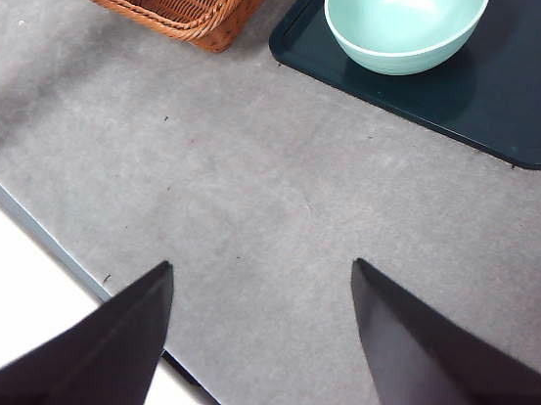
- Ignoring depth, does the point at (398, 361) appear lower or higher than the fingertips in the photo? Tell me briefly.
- The point at (398, 361) is lower in the photo.
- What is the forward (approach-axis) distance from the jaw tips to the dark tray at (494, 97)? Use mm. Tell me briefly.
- Looks like 231 mm.
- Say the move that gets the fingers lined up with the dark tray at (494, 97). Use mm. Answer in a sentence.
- Adjust 178 mm right and 1 mm up.
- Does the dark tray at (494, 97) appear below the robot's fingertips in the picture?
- No.
